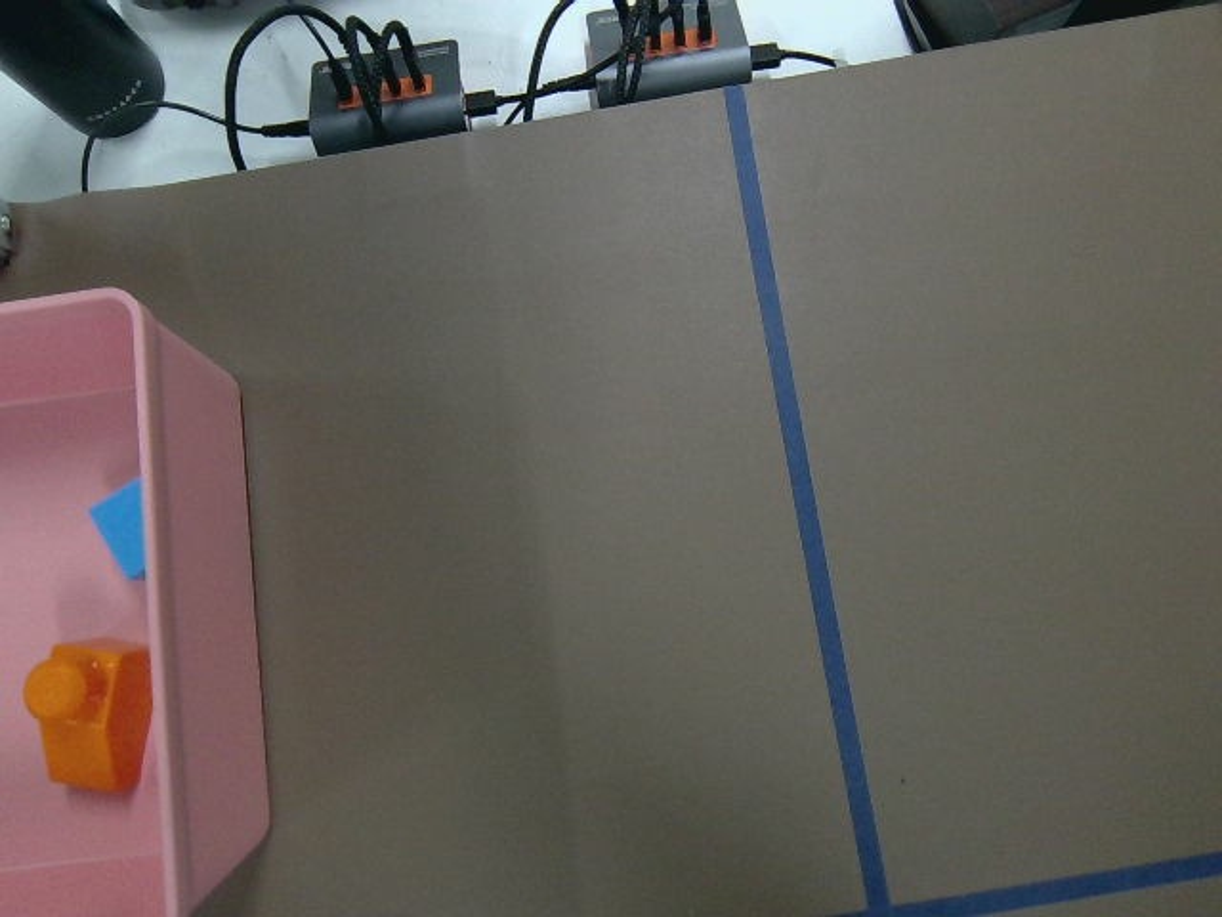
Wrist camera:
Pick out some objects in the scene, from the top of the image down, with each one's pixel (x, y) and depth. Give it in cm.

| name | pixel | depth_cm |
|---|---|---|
| black cylinder | [81, 60] | 50.8 |
| pink plastic bin | [96, 394] | 43.6 |
| blue block | [119, 518] | 39.4 |
| orange toy block | [90, 702] | 36.6 |

